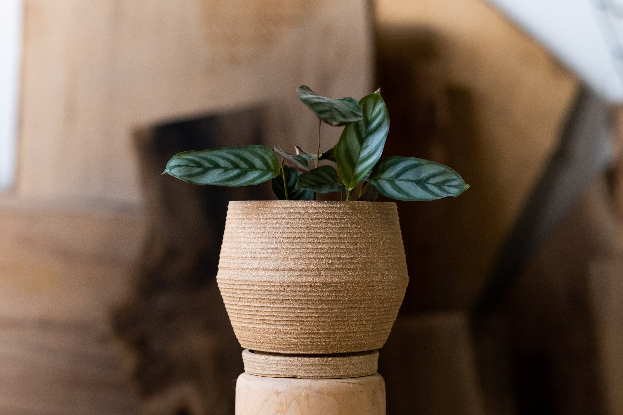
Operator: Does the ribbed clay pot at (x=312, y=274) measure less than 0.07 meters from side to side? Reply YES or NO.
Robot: NO
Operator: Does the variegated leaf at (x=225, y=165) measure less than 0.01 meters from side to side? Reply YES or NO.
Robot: NO
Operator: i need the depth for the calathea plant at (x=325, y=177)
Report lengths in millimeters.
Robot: Looks like 701 millimeters.
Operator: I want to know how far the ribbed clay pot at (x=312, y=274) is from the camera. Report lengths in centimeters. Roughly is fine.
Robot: It's about 67 centimeters away.
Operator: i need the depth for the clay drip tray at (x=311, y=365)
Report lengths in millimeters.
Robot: I'd estimate 689 millimeters.
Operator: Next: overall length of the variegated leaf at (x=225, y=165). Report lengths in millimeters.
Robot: Probably 93 millimeters.
